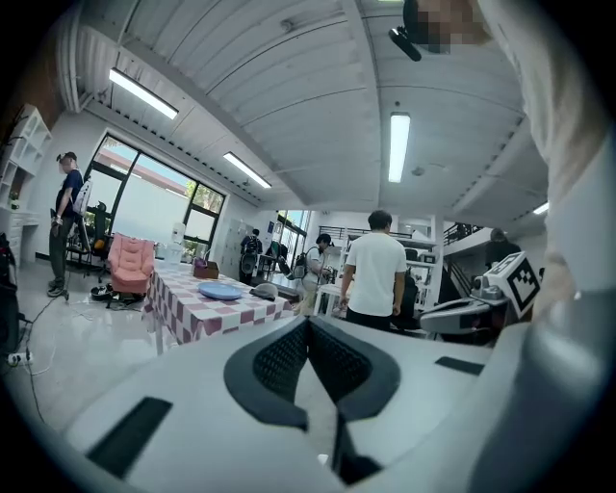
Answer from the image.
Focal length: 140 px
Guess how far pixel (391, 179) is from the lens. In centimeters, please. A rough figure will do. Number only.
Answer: 194
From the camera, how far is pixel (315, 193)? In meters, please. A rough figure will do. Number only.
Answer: 3.72
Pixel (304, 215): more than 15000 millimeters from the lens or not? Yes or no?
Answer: no
